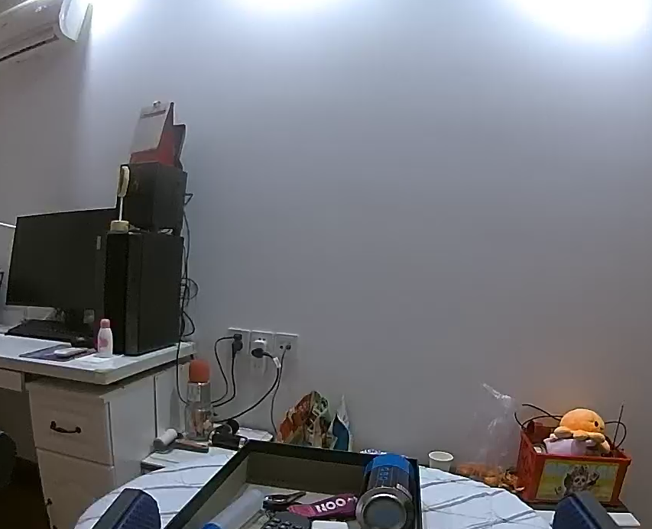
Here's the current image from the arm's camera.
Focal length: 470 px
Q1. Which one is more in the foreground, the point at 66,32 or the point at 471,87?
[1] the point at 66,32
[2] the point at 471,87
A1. 2

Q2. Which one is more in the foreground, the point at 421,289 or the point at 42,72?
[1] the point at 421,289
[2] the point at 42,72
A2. 1

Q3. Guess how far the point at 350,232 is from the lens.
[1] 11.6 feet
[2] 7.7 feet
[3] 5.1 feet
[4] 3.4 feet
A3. 3

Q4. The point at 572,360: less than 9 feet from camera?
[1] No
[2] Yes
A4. 2

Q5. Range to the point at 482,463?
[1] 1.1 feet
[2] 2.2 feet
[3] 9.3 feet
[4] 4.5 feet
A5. 4

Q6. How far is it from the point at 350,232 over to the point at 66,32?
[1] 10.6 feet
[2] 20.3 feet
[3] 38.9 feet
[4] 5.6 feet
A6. 4

